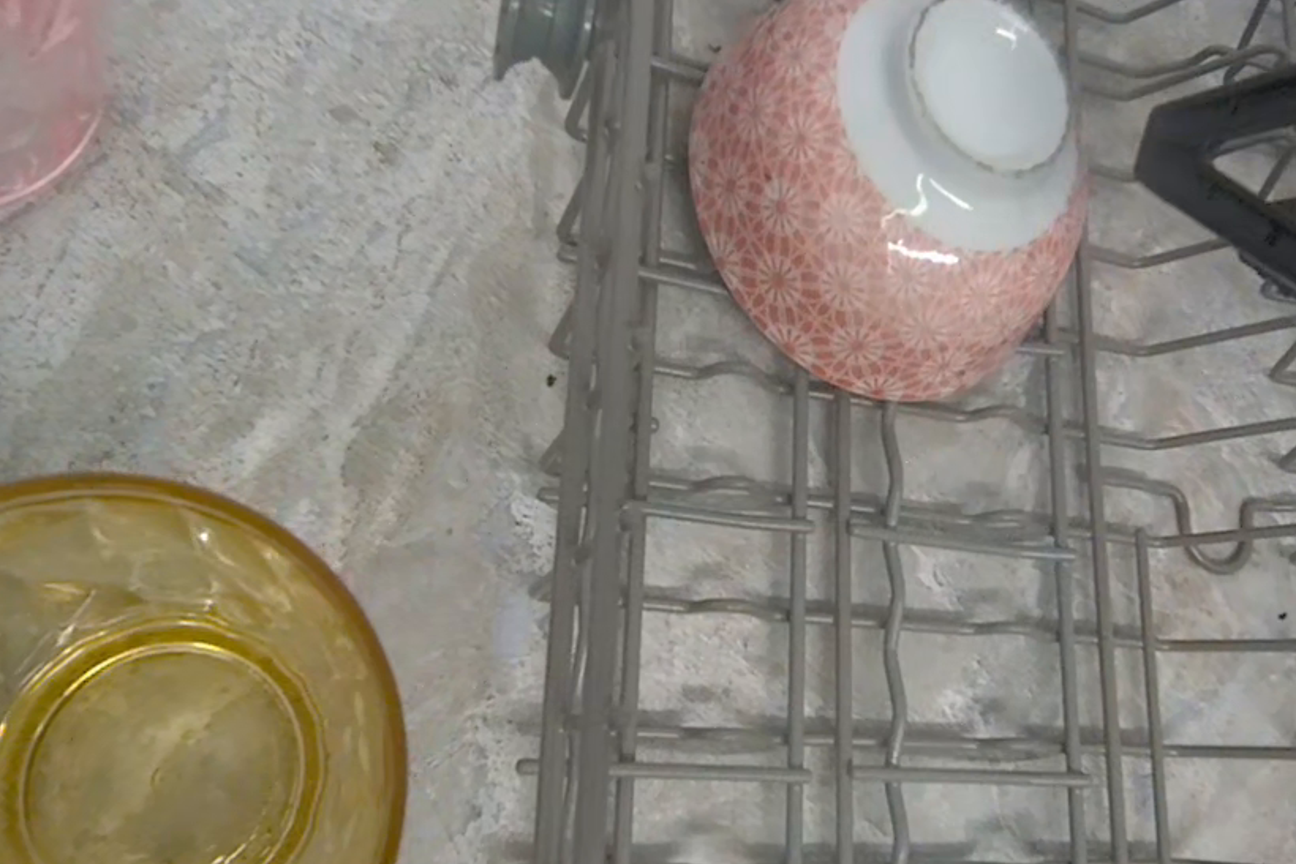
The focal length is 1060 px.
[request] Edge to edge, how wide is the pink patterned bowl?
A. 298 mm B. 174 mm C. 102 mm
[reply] C
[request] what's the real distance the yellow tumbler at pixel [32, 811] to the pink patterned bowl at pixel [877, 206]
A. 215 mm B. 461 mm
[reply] A
